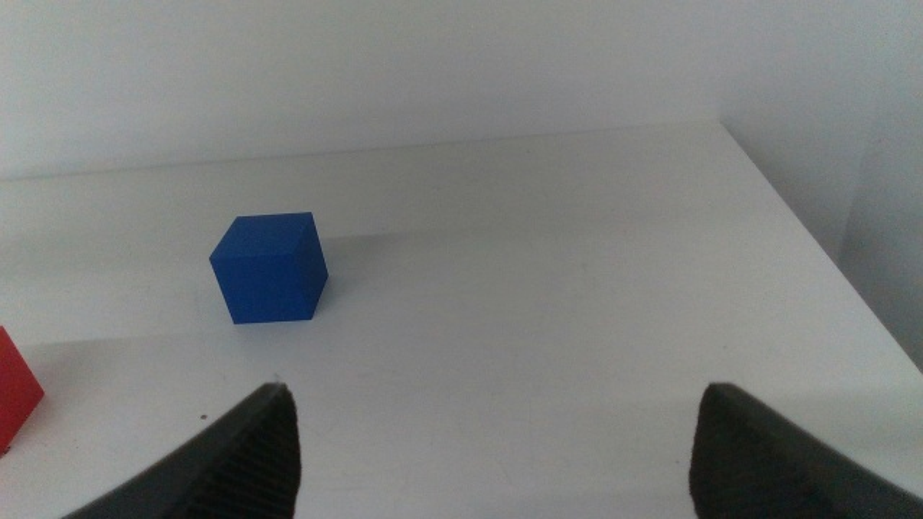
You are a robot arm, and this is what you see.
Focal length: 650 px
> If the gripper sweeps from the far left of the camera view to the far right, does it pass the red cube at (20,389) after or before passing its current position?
Before.
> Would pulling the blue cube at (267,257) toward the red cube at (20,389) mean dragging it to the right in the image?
No.
